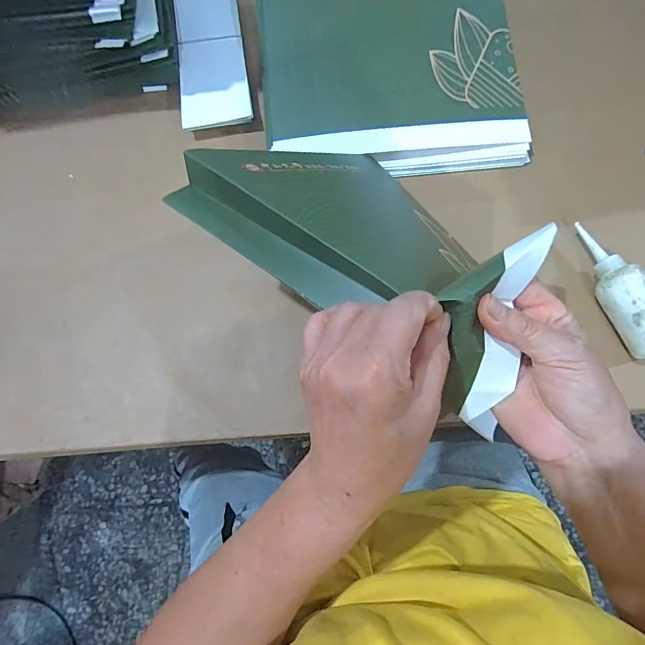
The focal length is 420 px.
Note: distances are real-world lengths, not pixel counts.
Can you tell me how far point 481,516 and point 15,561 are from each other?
1.203 metres

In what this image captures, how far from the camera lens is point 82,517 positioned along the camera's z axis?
1.057 metres

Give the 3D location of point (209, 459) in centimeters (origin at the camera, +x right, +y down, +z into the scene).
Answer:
(-18.9, 23.4, 72.1)

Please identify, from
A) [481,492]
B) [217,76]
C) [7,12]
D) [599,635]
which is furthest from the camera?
[217,76]

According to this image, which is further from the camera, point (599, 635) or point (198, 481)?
point (198, 481)

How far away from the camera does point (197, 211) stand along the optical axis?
0.344 meters

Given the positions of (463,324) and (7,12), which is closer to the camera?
(463,324)

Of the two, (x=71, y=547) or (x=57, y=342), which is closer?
(x=57, y=342)

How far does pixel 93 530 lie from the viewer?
3.420 feet

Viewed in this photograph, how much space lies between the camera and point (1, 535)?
40.26 inches

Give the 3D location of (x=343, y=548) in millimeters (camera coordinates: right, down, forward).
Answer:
(12, 124, 227)

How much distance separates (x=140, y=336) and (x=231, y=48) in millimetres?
422

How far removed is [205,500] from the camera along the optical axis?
641 millimetres

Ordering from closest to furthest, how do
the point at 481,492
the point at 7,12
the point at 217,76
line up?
the point at 481,492
the point at 7,12
the point at 217,76

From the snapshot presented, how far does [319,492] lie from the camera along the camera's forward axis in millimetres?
230

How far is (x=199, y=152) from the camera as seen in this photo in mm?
350

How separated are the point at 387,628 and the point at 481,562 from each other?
5.51 inches

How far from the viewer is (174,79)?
0.589 m

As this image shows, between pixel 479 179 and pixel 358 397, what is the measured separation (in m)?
0.416

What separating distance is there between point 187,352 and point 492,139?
0.456 meters

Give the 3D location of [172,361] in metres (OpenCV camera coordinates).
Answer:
(-0.166, 0.044, 0.478)

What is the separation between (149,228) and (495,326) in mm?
438

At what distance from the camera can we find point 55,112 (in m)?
0.598
